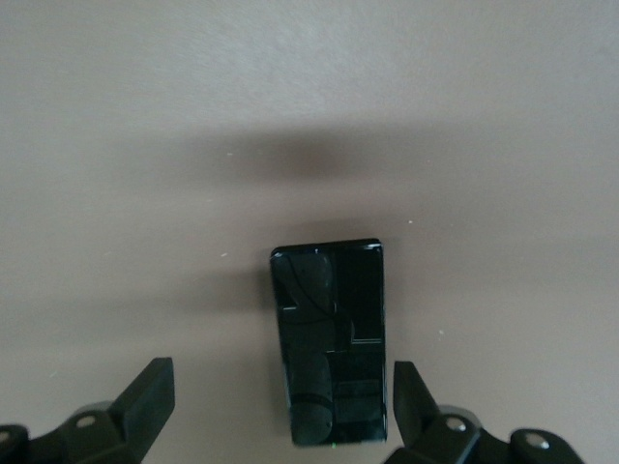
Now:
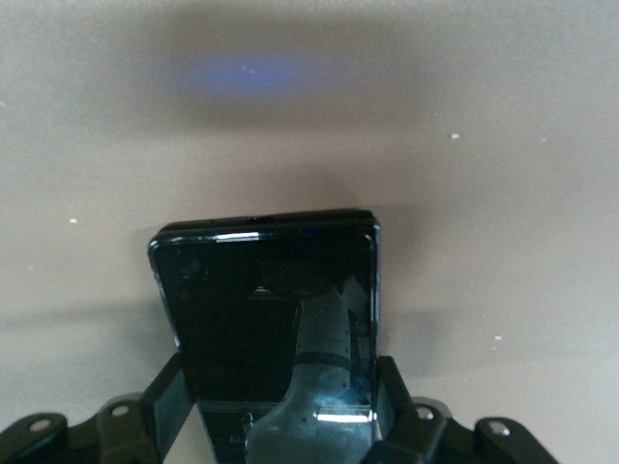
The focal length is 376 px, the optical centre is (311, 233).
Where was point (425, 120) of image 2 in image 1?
[396, 211]
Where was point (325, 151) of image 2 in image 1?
[351, 223]
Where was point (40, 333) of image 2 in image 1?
[189, 313]
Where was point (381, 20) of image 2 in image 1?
[377, 171]
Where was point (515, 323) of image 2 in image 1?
[449, 318]
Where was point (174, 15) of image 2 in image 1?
[292, 166]
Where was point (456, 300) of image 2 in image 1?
[415, 303]
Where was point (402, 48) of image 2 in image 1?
[386, 181]
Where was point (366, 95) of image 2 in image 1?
[370, 199]
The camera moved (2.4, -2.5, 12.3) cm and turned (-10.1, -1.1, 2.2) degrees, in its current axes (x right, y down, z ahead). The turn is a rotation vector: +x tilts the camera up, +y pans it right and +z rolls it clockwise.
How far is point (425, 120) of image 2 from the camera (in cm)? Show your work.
In image 1: (396, 211)
Lens distortion: small
Corrected for the turn = (396, 211) rotated by (10.1, 1.1, -2.2) degrees = (404, 139)
Parallax in x = 404 - 425 = -21 px
Pixels from centre = 404 - 311 = 93 px
Depth = (focal length * move right - pixels from centre * move ahead) / parallax = (376 * 2.4 - 93 * 12.3) / (-21) = (902.4 - 1143.9) / (-21) = -241.5 / (-21) = 11.5 cm
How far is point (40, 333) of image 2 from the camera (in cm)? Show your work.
In image 1: (189, 313)
Lens distortion: small
Corrected for the turn = (189, 313) rotated by (10.1, 1.1, -2.2) degrees = (201, 250)
Parallax in x = 201 - 40 = 161 px
Pixels from centre = 201 - 311 = -110 px
Depth = (focal length * move right - pixels from centre * move ahead) / parallax = (376 * 2.4 - (-110) * 12.3) / 161 = (902.4 - (-1353)) / 161 = 2255.4 / 161 = 14.0 cm
